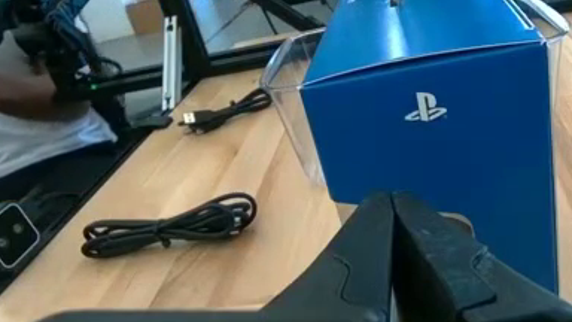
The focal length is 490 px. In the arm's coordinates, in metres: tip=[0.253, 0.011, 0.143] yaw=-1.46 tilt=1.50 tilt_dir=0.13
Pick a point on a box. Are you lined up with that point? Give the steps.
Box: at (426, 91)
Spot straight below the gripper: below the picture
Offset right in the picture ≈ 0.013 m
Offset up in the picture ≈ 0.025 m
Picture right, in the arm's axes = (cos(yaw), sin(yaw)) = (cos(-1.46), sin(-1.46)) = (0.111, -0.994)
Picture up, in the arm's axes = (-sin(yaw), cos(yaw)) = (0.994, 0.111)
Move = offset right · picture right + offset up · picture up = 0.013 · (0.111, -0.994) + 0.025 · (0.994, 0.111) = (0.026, -0.010) m
Target = tip + move = (0.253, 0.011) + (0.026, -0.010) = (0.279, 0.001) m
Distance to move = √(0.026² + (-0.010)²) = 0.028 m
Lined up (within 0.02 m)? 0.028 ≥ 0.02, so no
